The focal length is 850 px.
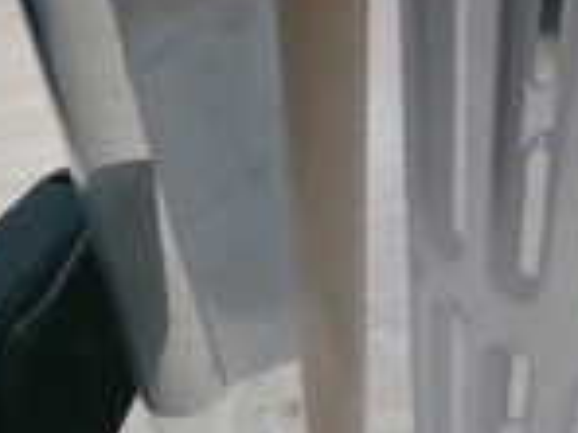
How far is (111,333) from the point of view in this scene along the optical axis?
0.289 feet

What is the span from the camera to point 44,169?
27.5 cm

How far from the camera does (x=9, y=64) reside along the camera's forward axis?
33.5 cm

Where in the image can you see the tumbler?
(509, 95)

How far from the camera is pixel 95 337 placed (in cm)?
8.5

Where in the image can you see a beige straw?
(326, 60)
